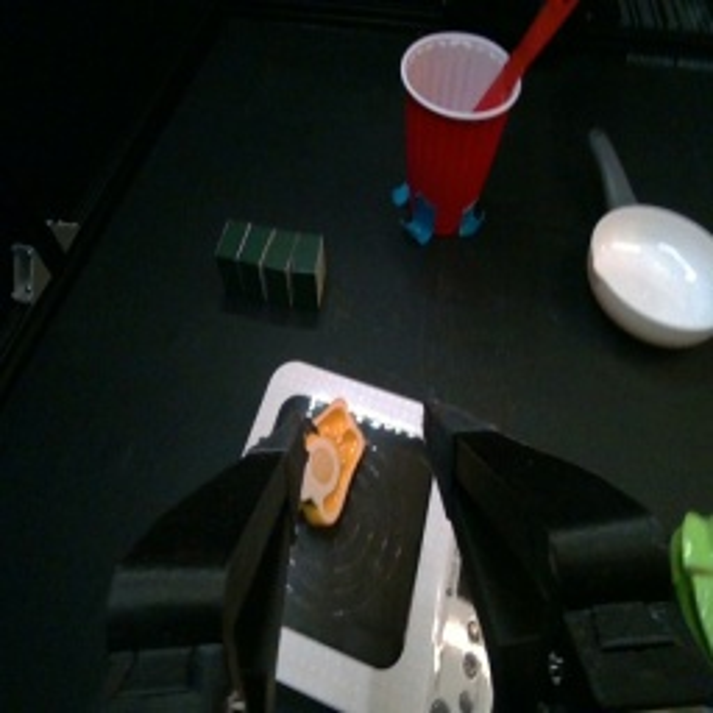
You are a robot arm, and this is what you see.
> The spot at (221, 630) is how far from the spot at (165, 647) (centimeters)?
0.9 centimetres.
> Is the spot at (644, 552) less than 10 centimetres away from where the picture was taken?
Options: Yes | No
Yes
> Say how far the spot at (165, 577) is from the spot at (193, 639). Measure in centimeters.
0.9 centimetres.
> How far into the scene is the spot at (165, 647), counting from the camera?
Options: 6.8 centimetres | 3.5 centimetres
6.8 centimetres
